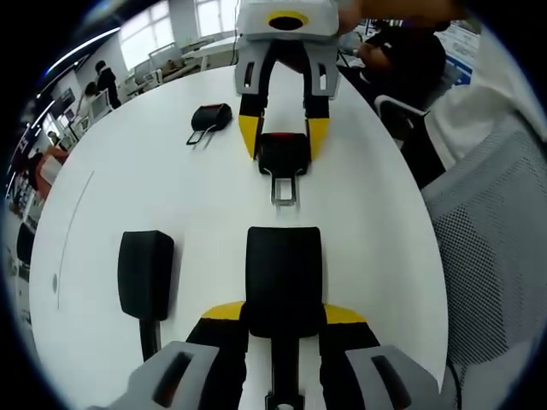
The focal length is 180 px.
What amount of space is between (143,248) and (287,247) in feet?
0.361

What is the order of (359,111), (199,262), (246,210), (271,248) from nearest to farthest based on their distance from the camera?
(271,248), (199,262), (246,210), (359,111)

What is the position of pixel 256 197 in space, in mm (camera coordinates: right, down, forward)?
(-22, -18, 161)

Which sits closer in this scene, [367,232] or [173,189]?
[367,232]

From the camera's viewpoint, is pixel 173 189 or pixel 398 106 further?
pixel 398 106

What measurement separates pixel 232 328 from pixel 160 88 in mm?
696

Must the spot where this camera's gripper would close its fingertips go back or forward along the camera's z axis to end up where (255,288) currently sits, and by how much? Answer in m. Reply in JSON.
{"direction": "back", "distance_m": 0.020}

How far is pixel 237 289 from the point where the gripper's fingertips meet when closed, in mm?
37

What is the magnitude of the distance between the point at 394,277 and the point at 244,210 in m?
0.143

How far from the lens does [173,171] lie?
0.180 m

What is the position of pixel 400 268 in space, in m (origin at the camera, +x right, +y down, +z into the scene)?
(0.104, 0.044, 0.129)

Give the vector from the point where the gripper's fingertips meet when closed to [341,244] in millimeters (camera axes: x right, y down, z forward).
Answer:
(46, -37, 25)

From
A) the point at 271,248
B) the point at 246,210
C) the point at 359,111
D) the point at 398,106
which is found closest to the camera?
the point at 271,248

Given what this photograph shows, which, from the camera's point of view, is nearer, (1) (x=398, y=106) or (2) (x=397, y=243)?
(2) (x=397, y=243)

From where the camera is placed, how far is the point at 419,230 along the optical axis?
0.477 feet

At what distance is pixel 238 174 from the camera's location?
6.86 inches

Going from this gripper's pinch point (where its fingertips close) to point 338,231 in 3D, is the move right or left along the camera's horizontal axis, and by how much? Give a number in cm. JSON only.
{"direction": "right", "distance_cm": 4.5}

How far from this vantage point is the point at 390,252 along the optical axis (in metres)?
0.136

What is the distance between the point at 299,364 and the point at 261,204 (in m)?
0.134

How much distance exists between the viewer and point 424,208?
0.157m

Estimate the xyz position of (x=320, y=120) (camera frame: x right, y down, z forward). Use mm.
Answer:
(37, -92, 150)

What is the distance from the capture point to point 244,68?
4.97 inches

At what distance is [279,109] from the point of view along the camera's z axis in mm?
237

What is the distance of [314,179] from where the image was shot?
17.1 cm

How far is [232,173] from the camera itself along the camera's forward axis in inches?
6.89

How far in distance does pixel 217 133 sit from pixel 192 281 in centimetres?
18.4

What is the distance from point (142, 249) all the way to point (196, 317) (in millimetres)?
66
